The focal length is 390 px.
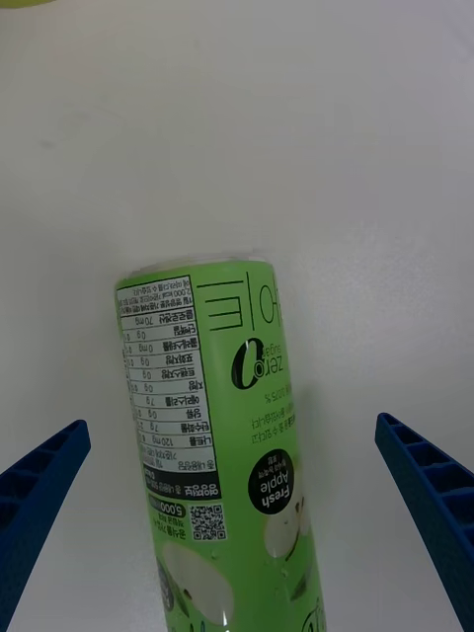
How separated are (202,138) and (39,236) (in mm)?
93

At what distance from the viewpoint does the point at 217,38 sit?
0.188 meters

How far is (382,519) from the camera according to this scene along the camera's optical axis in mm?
181

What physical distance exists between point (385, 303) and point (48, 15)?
21.7 centimetres

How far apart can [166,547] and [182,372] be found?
0.064 meters

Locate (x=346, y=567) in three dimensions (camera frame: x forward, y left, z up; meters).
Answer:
(0.183, -0.053, -0.119)

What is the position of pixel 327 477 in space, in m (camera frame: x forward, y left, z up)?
(0.183, -0.043, -0.076)

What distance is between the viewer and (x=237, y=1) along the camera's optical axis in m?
0.188

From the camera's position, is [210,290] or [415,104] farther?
[415,104]

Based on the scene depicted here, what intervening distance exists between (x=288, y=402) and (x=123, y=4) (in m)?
0.205

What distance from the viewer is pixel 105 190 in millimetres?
189

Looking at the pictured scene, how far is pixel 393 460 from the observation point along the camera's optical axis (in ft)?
0.410

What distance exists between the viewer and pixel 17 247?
191mm

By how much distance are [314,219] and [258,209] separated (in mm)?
27

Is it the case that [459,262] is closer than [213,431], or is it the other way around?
[213,431]

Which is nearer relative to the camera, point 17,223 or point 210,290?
point 210,290

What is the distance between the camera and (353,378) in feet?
0.596

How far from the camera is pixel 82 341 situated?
19.0cm

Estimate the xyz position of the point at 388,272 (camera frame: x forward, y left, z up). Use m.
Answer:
(0.181, -0.071, 0.021)

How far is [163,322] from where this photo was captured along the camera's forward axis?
12.7 centimetres

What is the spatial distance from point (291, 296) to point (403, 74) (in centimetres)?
11.8
